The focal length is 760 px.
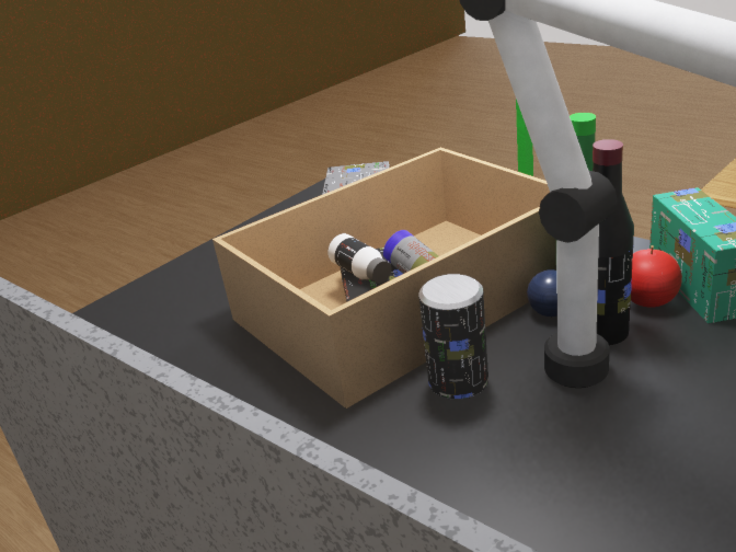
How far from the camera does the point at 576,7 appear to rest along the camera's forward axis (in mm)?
600

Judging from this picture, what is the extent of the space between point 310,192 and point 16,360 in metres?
0.622

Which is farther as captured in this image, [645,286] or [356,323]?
[645,286]

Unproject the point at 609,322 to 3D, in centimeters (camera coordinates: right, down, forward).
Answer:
(27.1, 5.2, 84.7)

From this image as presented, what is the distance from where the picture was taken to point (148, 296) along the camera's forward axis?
1102mm

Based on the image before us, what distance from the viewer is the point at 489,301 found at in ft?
2.995

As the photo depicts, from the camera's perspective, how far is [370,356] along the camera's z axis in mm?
823

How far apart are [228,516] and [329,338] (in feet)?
0.678

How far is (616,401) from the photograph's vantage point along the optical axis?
30.67 inches

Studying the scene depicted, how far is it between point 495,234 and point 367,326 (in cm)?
19.4

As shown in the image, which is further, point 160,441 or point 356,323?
point 356,323

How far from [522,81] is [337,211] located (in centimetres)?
41.4

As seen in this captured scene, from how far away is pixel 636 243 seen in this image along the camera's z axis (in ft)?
3.460

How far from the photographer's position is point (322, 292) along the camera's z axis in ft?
3.417

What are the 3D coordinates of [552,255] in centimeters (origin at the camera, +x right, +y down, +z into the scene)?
(23.4, -2.6, 95.9)

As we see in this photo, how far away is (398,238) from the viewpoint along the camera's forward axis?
97.2 cm

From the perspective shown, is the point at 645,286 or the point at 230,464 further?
the point at 645,286
